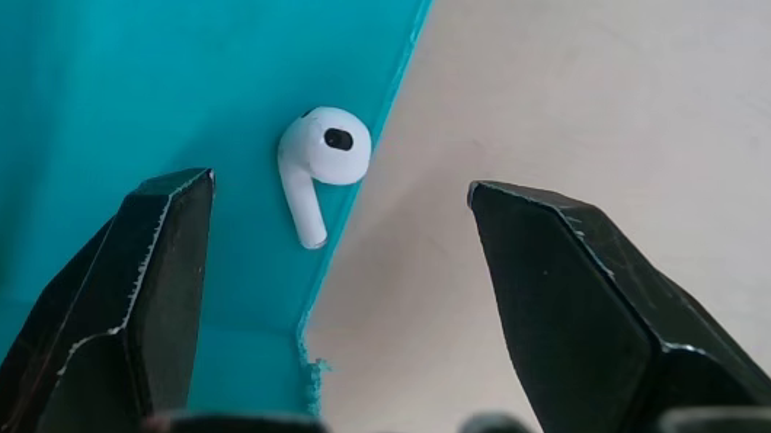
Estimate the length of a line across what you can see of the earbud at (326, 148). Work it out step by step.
Physical size ≈ 2.4 cm
Opposite edges: (290, 212), (348, 111)
Apparent size = √((348 - 290)² + (212 - 111)²) = 116 px
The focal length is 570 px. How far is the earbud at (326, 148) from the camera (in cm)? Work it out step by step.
Depth = focal length × physical size / apparent size = 570 × 2.4 / 116 = 11.8 cm
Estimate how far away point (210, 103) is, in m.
0.113
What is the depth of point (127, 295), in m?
0.063
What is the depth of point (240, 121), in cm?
11.5
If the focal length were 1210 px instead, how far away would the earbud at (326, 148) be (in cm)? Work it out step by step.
Depth = focal length × physical size / apparent size = 1210 × 2.4 / 116 = 25.0 cm
